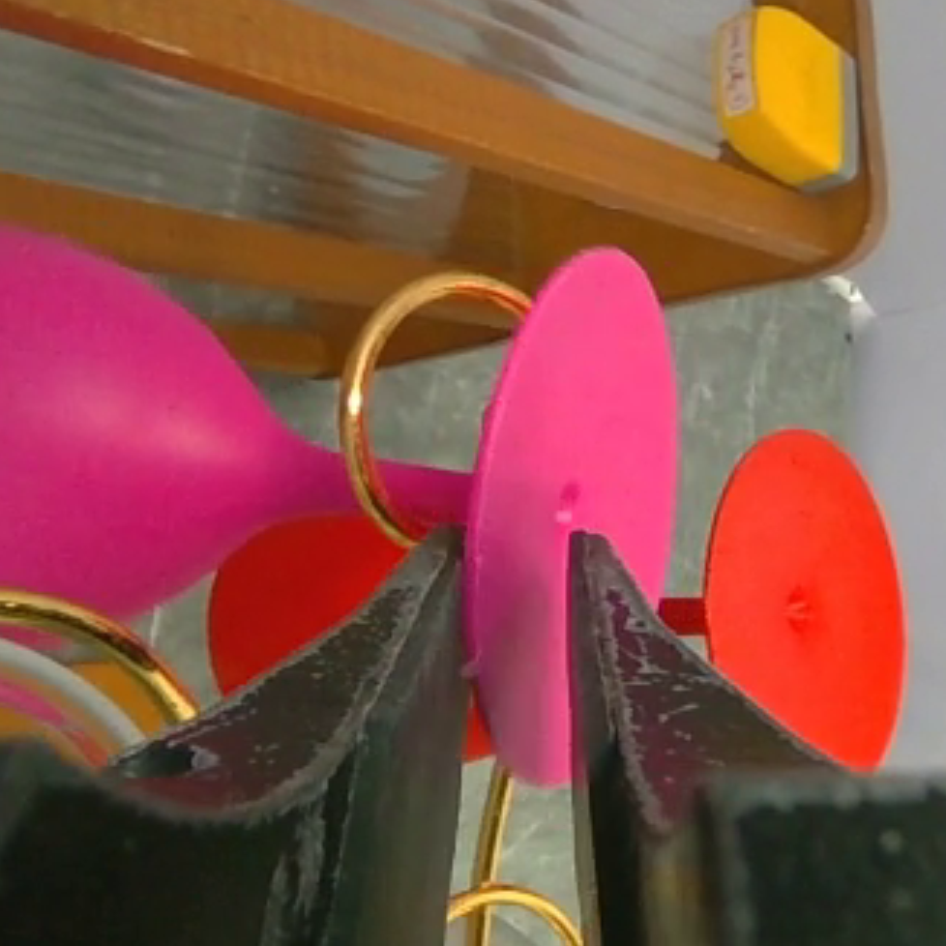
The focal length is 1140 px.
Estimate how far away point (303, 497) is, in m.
0.197
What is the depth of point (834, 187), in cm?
36.1
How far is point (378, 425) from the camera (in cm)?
59.2
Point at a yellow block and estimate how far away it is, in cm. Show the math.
Location: (782, 100)
Edges: (783, 10), (783, 178)
Size in pixels = 178 − 10 = 168 px
Actual size ≈ 4.8 cm
Distance from the camera = focal length × actual size ÷ size in pixels = 1140 × 4.8 ÷ 168 = 32.6 cm
